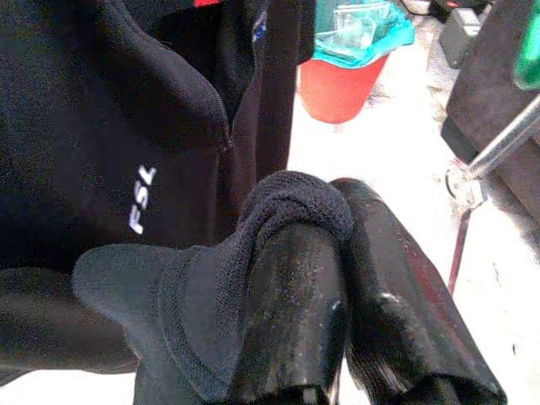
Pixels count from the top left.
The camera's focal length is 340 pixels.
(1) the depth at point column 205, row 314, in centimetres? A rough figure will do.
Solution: 10 centimetres.
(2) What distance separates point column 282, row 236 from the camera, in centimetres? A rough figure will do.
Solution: 7 centimetres.
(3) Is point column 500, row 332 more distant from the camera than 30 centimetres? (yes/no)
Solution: Yes.
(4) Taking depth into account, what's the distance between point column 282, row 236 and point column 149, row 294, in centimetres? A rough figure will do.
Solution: 7 centimetres.
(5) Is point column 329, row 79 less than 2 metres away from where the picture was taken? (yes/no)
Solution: Yes.
